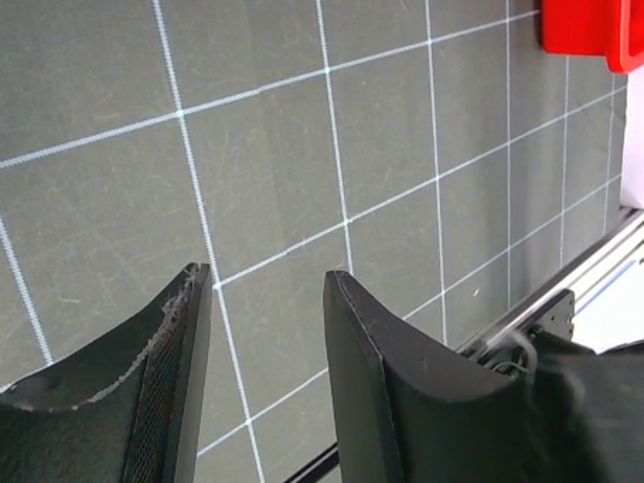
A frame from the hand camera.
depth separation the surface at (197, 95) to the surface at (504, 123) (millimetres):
208
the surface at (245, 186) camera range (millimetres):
338
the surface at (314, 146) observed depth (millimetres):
367
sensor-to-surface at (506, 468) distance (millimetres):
45
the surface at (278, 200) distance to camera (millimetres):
358
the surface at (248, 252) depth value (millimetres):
352
